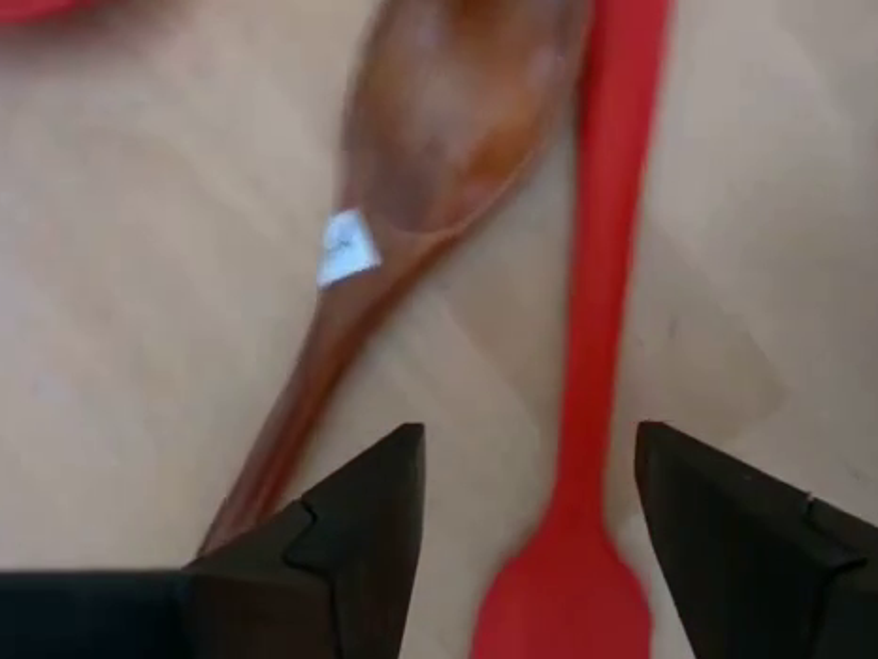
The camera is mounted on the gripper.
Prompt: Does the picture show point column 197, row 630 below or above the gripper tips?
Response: Below.

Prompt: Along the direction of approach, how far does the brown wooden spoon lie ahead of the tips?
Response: 33 millimetres.

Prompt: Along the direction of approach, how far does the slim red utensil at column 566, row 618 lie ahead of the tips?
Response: 7 millimetres.

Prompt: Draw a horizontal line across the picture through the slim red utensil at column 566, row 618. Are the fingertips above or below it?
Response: Above.

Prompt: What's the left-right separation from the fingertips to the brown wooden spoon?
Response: Left: 12 millimetres.

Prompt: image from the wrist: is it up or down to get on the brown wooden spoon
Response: Up.

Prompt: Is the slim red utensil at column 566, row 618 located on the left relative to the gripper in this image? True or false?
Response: False.

